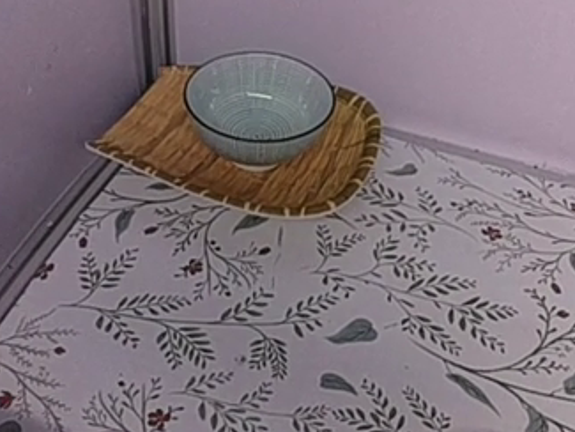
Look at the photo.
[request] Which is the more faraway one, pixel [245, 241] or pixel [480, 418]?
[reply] Pixel [245, 241] is the farther one.
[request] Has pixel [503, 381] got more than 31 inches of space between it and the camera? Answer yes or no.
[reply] no
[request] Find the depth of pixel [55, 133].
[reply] The depth is 19.0 inches.
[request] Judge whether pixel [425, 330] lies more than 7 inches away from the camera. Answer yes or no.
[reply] yes
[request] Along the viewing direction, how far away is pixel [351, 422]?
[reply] Looks like 12.9 inches.
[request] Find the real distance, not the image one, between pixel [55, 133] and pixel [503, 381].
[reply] Somewhere around 15.5 inches.
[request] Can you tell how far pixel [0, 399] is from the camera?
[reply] Pixel [0, 399] sits about 12.9 inches away.
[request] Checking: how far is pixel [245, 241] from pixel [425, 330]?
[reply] Around 5.5 inches, point to point.
